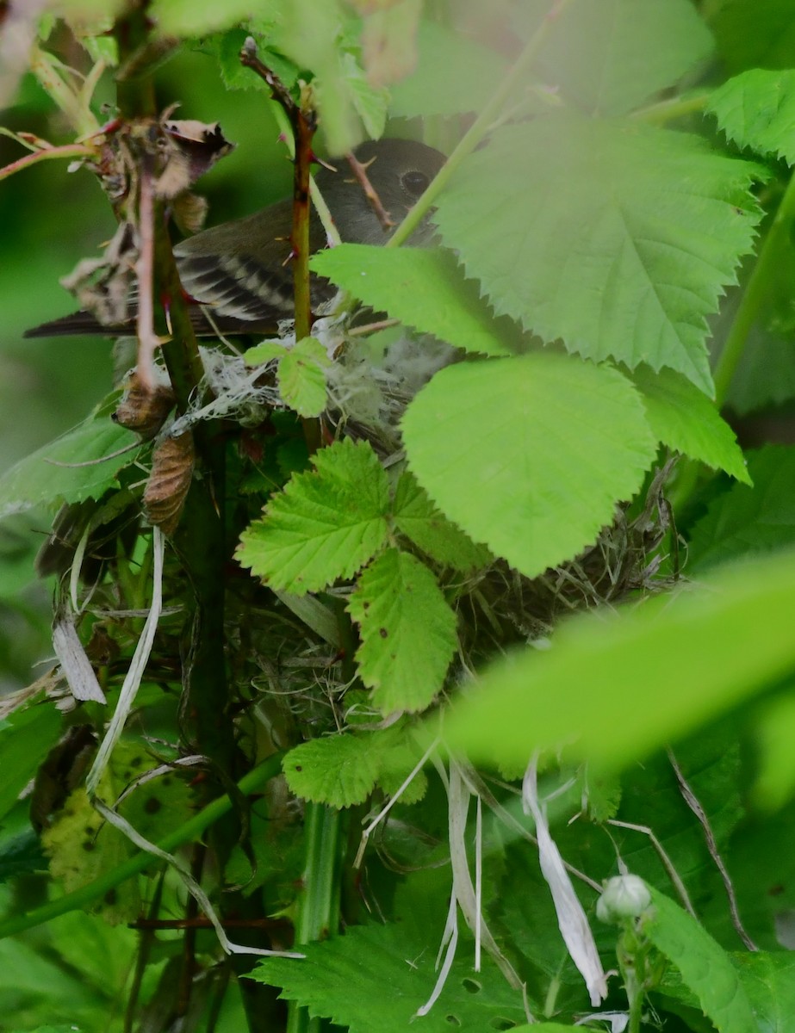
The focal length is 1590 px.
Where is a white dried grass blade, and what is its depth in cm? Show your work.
Position in the image: (133, 667)
Edges: (90, 795), (160, 531)
Size in the image = sqrt((160 - 90)^2 + (795 - 531)^2) = 273 px
Actual size ≈ 7.9 cm
Depth = focal length * actual size / size in the image = 1590 * 7.9 / 273 = 46.0 cm
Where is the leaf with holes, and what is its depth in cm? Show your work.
Position in the image: (392, 983)
Edges: (257, 967), (520, 1000)
Size in the image = sqrt((520 - 257)^2 + (1000 - 967)^2) = 265 px
Actual size ≈ 7.3 cm
Depth = focal length * actual size / size in the image = 1590 * 7.3 / 265 = 43.8 cm
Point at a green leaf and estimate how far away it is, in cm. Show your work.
Position in the image: (605, 237)
Edges: (447, 190), (735, 277)
Size in the image = sqrt((735 - 447)^2 + (277 - 190)^2) = 301 px
Actual size ≈ 8.0 cm
Depth = focal length * actual size / size in the image = 1590 * 8.0 / 301 = 42.3 cm
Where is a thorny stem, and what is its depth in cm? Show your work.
Position in the image: (299, 203)
Edges: (249, 36), (318, 448)
Size in the image = sqrt((318 - 249)^2 + (448 - 36)^2) = 418 px
Actual size ≈ 10.6 cm
Depth = focal length * actual size / size in the image = 1590 * 10.6 / 418 = 40.3 cm
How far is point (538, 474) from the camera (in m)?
0.375
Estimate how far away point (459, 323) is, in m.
0.417
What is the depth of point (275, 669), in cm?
49.4
